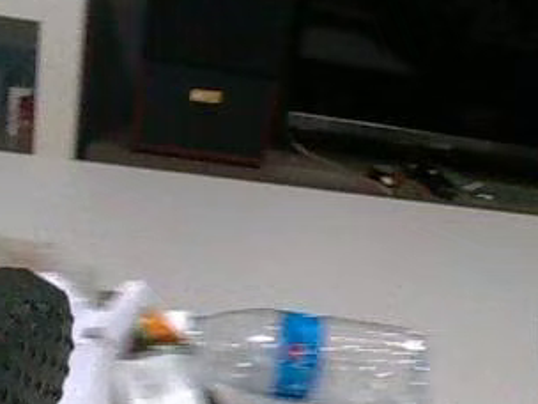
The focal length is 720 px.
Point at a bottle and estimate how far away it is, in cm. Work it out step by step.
Pixel: (349, 364)
Edge pixels: (296, 400), (313, 315)
Size in pixels = sqrt((313 - 296)**2 + (400 - 315)**2) = 87 px
Physical size ~ 4.8 cm
Depth = focal length * physical size / size in pixels = 720 * 4.8 / 87 = 39.7 cm
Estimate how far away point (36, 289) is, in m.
0.089
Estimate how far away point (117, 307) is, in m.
0.307
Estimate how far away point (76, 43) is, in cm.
109.4
